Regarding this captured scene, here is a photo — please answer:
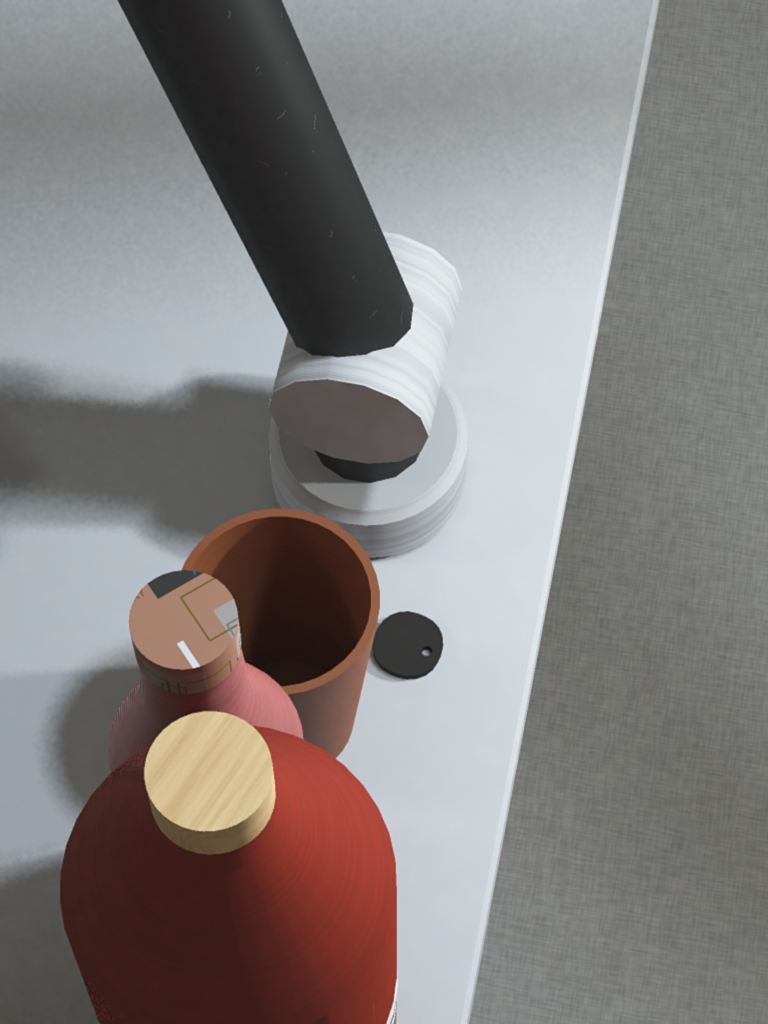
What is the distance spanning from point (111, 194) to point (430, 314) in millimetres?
212

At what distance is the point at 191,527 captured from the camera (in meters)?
0.985

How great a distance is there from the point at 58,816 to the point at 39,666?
0.060 meters

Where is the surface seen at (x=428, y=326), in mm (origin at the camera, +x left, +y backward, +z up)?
(-15, -893, 64)

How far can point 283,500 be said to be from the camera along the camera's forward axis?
0.972 meters

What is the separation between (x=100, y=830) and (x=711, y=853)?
1122mm

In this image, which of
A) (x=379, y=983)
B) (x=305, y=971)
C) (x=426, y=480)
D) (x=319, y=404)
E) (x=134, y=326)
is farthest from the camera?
(x=134, y=326)

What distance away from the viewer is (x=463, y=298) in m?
1.031

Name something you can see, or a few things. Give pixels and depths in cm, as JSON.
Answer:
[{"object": "key", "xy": [407, 645], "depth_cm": 95.8}]

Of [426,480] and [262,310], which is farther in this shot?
[262,310]

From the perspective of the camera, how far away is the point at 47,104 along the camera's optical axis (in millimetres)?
1074

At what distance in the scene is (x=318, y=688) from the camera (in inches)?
33.39

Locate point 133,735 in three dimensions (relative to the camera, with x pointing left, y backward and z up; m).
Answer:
(0.074, -0.771, -0.066)

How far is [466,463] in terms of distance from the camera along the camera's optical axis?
38.57 inches

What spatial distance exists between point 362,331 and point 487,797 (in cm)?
18.2

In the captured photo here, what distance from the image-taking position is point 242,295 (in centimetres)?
103.2

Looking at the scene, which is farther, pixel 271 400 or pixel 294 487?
pixel 294 487

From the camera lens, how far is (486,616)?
96.8 cm
